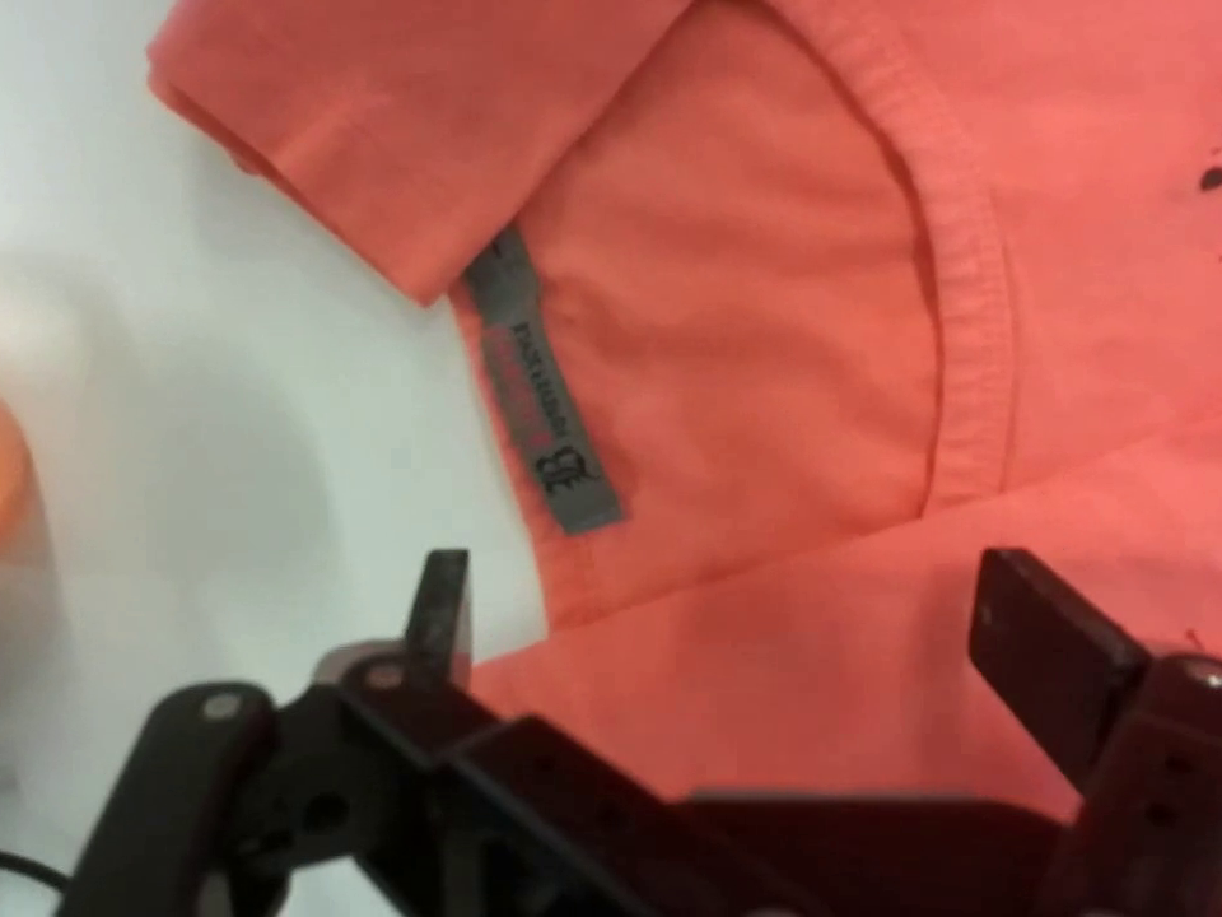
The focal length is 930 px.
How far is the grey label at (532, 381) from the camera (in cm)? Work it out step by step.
Physical size ~ 5.9 cm
Endpoints: (485, 252), (587, 530)
Apparent size = sqrt((587 - 485)**2 + (530 - 252)**2) = 296 px
Distance = focal length * physical size / apparent size = 930 * 5.9 / 296 = 18.5 cm
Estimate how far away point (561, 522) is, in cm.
18.7
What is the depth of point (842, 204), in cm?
17.3
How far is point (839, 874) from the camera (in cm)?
8.5
